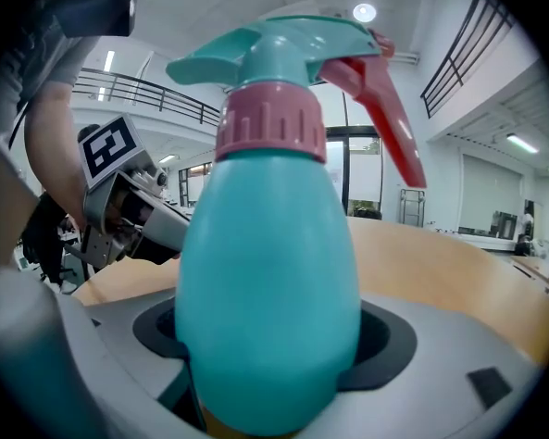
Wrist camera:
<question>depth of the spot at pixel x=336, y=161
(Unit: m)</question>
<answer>3.387</answer>
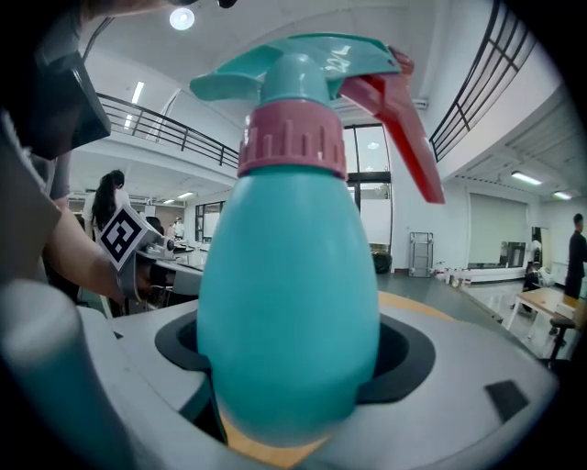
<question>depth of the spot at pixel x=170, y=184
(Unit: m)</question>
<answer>3.499</answer>
